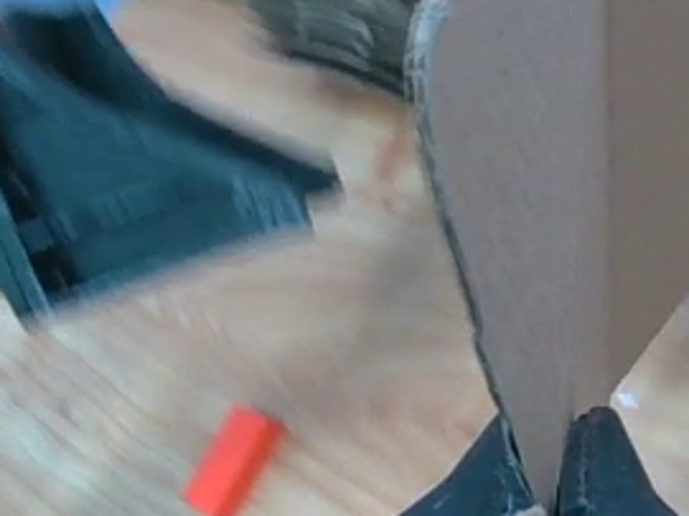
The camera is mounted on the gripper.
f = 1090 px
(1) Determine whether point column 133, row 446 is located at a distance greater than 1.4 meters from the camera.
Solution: no
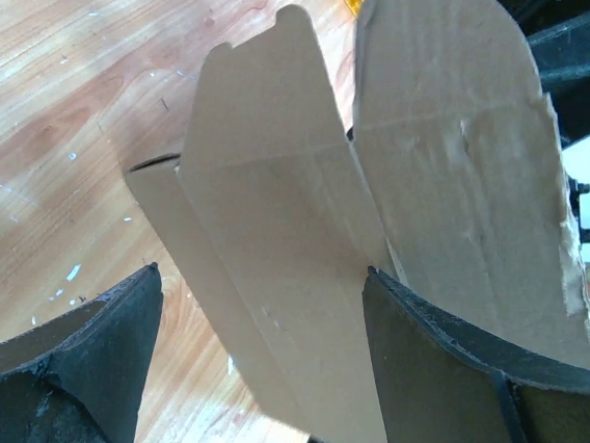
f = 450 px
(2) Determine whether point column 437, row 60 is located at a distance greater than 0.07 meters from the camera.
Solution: yes
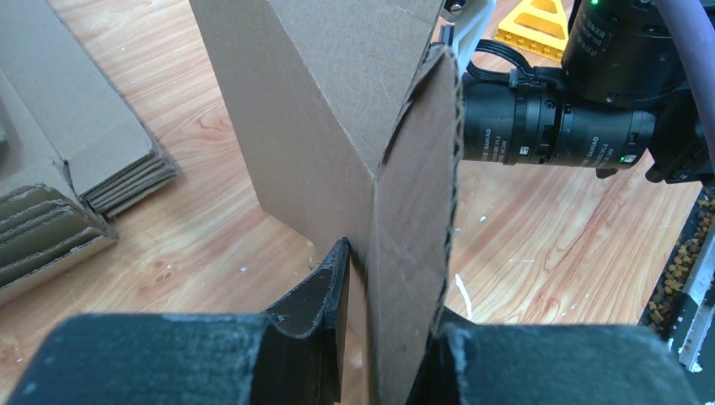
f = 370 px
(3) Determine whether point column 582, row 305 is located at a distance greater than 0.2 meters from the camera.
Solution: yes
